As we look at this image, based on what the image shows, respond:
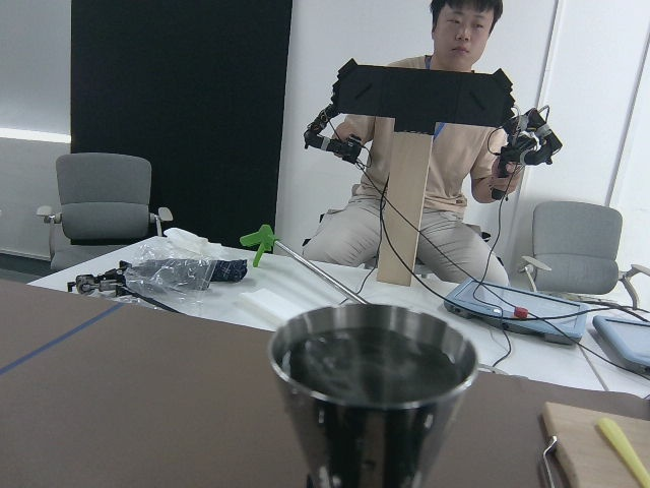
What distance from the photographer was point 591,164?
2295 mm

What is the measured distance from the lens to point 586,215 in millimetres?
2230

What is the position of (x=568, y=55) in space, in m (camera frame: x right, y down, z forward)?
(1.130, -0.890, 2.192)

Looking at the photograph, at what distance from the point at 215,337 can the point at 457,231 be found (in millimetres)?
1076

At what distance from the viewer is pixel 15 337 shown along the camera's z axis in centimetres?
61.9

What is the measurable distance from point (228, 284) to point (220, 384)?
0.609m

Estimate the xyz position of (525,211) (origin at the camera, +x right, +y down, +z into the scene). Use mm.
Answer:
(1019, -177, 2408)

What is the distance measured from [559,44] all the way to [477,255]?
1368 mm

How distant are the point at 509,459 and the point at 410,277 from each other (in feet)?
2.573

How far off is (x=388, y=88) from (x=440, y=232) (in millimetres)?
580

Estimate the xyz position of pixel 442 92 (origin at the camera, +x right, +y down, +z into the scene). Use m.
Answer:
(0.278, -0.368, 1.124)

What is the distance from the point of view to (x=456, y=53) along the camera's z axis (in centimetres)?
153.3

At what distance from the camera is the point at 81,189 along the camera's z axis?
2.335 m

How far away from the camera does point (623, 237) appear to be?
7.720ft

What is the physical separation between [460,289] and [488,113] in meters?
0.428

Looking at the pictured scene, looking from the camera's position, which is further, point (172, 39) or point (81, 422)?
point (172, 39)

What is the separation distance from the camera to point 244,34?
2335 mm

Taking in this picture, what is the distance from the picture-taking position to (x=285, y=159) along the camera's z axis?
2518 mm

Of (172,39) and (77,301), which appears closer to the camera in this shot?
(77,301)

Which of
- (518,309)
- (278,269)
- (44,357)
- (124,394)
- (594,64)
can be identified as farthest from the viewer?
(594,64)

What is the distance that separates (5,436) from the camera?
0.440 metres

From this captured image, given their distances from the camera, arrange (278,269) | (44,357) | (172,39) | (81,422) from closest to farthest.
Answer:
(81,422)
(44,357)
(278,269)
(172,39)
